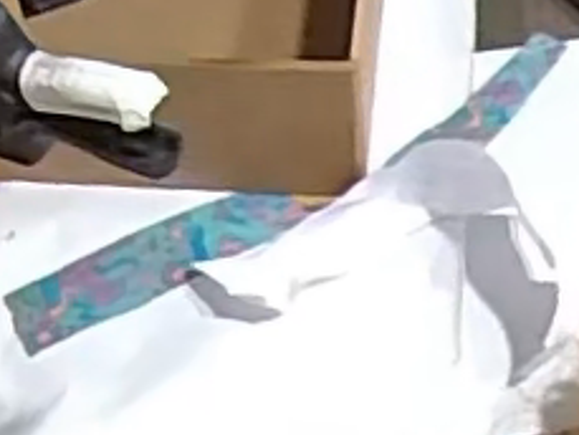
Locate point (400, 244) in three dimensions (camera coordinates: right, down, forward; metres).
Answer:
(0.051, 0.012, 0.656)

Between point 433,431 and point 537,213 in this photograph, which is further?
point 537,213

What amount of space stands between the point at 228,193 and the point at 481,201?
12.0cm

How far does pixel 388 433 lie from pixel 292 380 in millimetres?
48

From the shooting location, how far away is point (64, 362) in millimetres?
639

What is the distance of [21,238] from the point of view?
674 mm

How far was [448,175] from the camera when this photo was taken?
2.129 feet

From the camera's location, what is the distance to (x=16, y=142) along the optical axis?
49.7 centimetres

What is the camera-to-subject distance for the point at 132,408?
24.56 inches

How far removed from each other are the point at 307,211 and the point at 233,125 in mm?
63

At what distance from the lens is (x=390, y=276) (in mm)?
649

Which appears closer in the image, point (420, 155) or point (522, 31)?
point (420, 155)

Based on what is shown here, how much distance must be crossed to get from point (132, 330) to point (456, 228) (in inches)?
6.09

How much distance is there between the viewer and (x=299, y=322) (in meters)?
0.638

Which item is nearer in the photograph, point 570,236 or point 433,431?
point 433,431

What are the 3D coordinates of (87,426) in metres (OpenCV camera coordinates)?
(-0.088, 0.091, 0.621)

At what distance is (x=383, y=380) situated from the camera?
2.045 ft

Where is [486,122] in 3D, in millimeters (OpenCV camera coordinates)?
(95, -46, 694)

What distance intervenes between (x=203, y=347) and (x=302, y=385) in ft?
0.157

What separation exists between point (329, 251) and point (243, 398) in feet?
0.265

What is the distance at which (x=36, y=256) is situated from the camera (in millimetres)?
673
